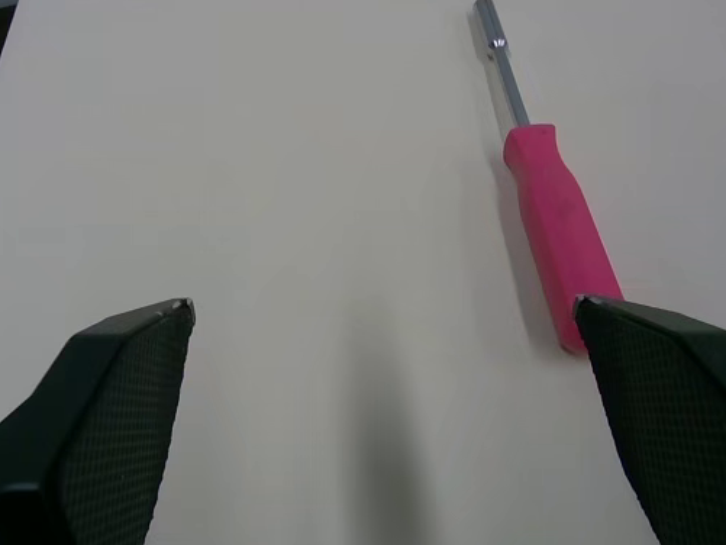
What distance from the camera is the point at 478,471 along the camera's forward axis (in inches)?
6.45

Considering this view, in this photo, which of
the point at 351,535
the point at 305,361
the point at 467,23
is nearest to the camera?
the point at 351,535

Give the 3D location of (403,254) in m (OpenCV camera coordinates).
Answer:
(0.014, -0.007, 0.204)

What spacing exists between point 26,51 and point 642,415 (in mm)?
339

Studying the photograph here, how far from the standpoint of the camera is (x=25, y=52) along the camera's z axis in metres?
0.297

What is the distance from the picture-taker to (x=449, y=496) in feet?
0.530

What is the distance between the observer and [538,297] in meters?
0.190

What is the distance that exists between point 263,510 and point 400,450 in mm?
44

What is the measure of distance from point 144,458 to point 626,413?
2.77 inches

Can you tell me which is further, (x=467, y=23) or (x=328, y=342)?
(x=467, y=23)

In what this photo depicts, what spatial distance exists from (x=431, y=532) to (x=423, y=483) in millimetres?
13

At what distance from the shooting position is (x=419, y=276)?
20.0 cm

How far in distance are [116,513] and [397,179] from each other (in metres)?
0.173

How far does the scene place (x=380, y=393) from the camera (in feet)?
0.589

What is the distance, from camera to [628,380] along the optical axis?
8.6cm

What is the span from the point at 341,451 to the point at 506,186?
0.114m

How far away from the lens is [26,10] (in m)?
0.316

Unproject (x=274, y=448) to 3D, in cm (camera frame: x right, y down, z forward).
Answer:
(-2.8, 5.4, 17.3)

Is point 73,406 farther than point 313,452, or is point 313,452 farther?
point 313,452

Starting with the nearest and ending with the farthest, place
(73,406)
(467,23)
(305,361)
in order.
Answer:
(73,406) < (305,361) < (467,23)

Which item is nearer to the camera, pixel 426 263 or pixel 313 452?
pixel 313 452

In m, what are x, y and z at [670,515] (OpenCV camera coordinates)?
(0.040, 0.032, 0.076)

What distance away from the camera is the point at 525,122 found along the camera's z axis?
0.223 metres
